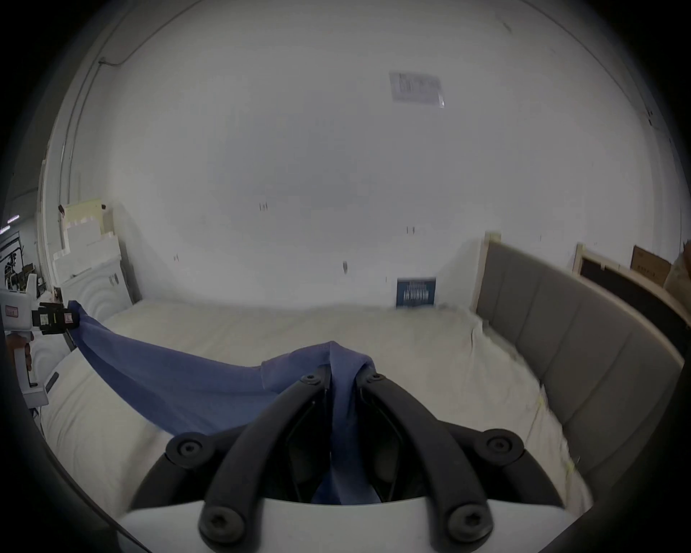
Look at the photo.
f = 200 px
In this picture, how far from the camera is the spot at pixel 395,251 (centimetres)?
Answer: Close to 82.4 centimetres.
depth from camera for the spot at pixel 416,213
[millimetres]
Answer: It's about 764 millimetres away.
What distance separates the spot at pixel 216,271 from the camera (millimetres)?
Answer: Approximately 919 millimetres.
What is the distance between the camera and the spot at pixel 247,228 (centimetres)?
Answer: The camera is 83.5 centimetres from the spot at pixel 247,228.
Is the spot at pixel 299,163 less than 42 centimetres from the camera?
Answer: No
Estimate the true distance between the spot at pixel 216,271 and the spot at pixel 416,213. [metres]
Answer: Looks like 0.988 metres.
